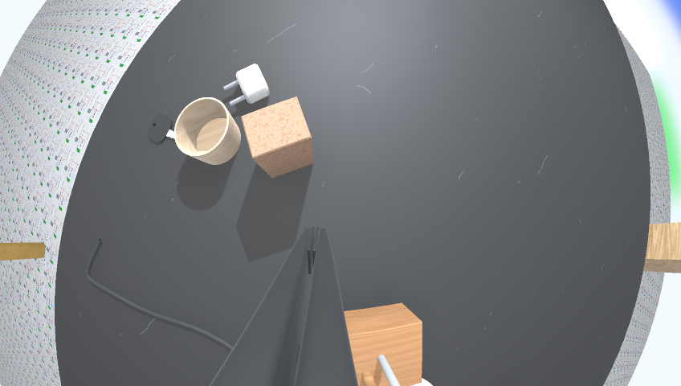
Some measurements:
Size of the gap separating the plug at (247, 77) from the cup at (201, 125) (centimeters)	0.9
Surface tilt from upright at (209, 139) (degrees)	90
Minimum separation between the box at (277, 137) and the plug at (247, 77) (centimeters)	4.1
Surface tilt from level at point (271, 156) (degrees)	90
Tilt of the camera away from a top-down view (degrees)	8
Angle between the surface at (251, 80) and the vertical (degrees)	90
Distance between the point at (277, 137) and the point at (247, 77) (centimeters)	9.6
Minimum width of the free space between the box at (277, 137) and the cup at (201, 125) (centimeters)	1.9
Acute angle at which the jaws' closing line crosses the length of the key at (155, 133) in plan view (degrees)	26
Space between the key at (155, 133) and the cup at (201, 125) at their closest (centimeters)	1.4
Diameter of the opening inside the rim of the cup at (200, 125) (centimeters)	4.6
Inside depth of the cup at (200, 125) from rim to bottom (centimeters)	3.6
